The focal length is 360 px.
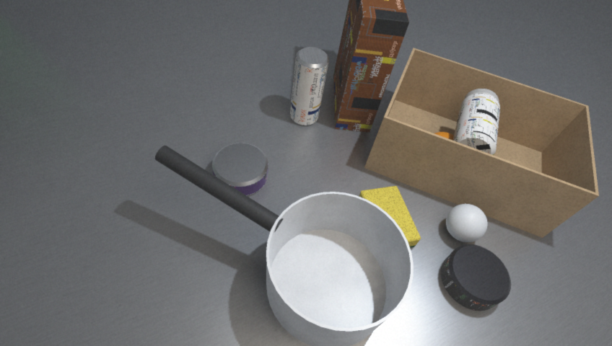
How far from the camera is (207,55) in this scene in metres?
0.761

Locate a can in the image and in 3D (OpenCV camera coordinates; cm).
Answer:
(308,85), at (0.4, -14.2, 59.2)

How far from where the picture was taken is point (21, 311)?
43.1cm

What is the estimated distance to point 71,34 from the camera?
29.64 inches

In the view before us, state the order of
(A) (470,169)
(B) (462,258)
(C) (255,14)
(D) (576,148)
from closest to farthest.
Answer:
(B) (462,258), (A) (470,169), (D) (576,148), (C) (255,14)

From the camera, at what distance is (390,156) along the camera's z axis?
57.9cm

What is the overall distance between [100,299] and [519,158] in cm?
71.0

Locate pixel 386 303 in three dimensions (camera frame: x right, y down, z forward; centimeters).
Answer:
(10.4, 16.9, 47.2)

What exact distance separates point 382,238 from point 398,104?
0.340 m

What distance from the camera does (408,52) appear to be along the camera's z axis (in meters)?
0.851

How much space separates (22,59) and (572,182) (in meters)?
0.977

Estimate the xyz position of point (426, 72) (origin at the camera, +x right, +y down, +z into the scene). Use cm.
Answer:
(22.1, -18.4, 66.7)

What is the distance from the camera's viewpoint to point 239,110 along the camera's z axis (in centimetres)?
67.4

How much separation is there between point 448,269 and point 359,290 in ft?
0.410

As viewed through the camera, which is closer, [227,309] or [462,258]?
[227,309]

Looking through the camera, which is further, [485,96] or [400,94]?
[400,94]

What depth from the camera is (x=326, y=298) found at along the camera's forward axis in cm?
47.7

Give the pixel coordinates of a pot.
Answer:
(322, 259)

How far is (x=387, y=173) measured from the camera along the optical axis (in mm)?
611
